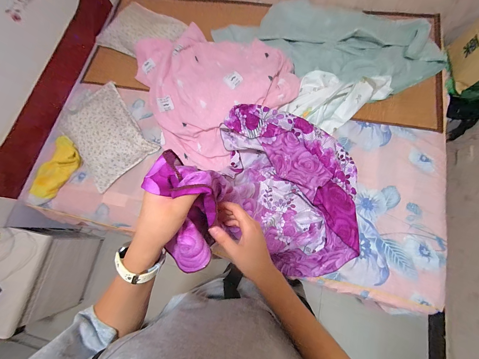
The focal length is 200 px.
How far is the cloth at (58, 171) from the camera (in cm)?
105.9
